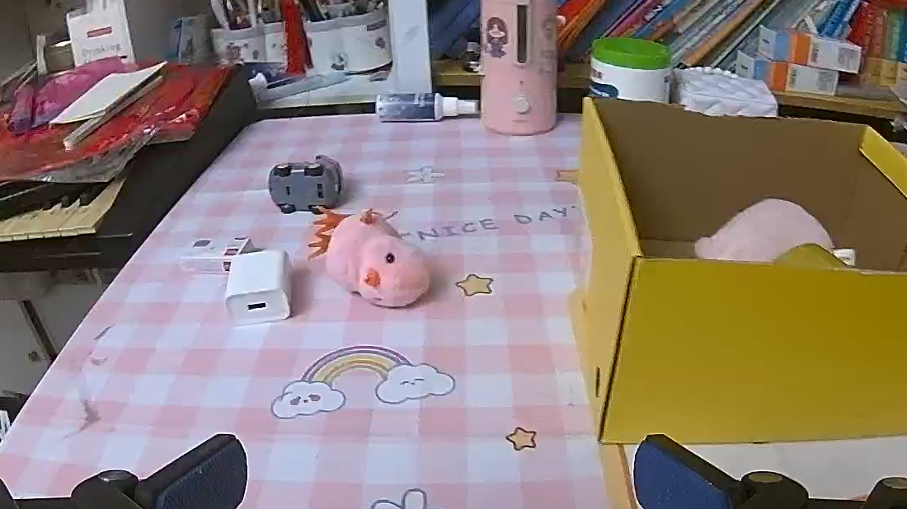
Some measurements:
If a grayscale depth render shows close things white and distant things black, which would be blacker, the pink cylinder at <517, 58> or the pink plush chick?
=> The pink cylinder
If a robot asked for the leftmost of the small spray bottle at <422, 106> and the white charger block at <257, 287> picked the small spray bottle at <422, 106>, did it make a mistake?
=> Yes
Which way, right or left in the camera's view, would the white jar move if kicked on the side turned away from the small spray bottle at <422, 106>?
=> Left
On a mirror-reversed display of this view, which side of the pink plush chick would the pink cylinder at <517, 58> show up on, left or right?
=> Left
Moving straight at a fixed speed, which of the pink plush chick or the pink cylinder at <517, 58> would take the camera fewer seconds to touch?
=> The pink plush chick
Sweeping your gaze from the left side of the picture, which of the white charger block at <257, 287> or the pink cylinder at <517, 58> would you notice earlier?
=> The white charger block
